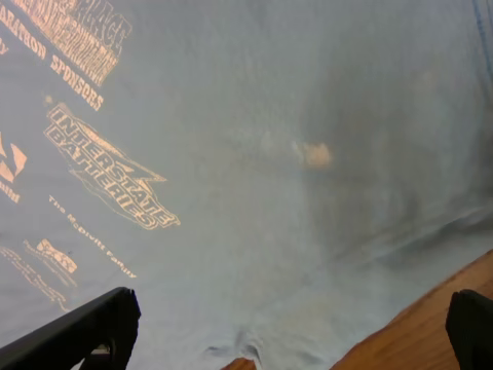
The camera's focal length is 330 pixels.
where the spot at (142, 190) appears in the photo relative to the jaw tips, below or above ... Above
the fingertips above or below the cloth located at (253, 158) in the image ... Below
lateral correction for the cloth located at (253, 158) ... Left
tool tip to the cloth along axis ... 10.8cm
